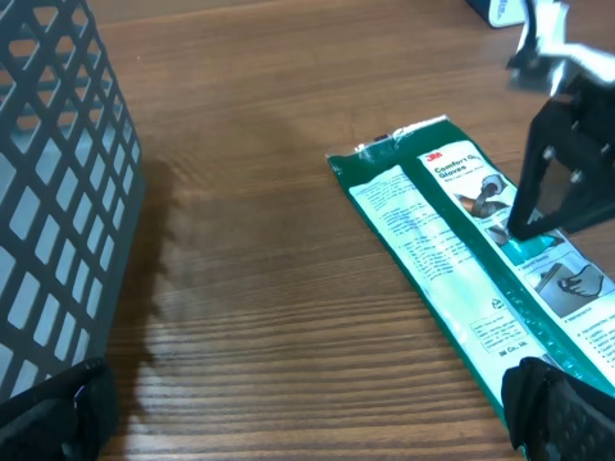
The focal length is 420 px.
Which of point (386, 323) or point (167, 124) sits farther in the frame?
point (167, 124)

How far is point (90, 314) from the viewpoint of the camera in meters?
0.270

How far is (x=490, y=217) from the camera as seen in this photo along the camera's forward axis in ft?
1.099

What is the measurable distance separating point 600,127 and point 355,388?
21.4 centimetres

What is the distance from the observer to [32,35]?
0.718 feet

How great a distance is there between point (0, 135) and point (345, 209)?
25.2cm

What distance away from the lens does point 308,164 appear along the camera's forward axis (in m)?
0.410

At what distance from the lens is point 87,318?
0.266 meters

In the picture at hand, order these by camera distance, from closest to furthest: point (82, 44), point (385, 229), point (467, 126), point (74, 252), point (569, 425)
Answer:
point (569, 425)
point (74, 252)
point (82, 44)
point (385, 229)
point (467, 126)

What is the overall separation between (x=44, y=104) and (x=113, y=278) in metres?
0.133

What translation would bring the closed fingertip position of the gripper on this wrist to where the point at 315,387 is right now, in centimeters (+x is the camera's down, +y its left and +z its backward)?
(7.3, -0.5, -18.8)

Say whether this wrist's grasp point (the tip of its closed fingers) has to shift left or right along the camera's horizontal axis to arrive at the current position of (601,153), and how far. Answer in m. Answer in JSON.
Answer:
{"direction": "right", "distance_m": 0.154}

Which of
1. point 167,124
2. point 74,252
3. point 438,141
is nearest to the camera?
point 74,252

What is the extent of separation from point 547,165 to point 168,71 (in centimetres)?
46.1

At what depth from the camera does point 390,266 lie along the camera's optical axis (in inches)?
13.12

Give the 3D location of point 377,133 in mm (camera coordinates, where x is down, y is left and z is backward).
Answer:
(-99, -72, -426)

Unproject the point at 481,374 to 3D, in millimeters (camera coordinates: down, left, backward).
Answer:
(93, -112, -263)

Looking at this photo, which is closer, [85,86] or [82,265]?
[82,265]

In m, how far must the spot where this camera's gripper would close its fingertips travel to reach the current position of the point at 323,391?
0.201

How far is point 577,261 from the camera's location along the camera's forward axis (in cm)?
30.3

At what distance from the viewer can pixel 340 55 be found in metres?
0.518

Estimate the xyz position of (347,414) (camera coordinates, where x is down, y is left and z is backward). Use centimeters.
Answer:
(12.1, -2.7, -27.1)

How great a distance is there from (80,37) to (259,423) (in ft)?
0.910

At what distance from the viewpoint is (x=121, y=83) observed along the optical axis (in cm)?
52.7

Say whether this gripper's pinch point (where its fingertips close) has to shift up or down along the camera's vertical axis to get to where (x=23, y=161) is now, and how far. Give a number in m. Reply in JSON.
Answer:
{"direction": "up", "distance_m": 0.067}

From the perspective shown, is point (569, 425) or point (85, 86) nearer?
point (569, 425)

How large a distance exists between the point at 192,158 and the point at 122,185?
0.112 metres
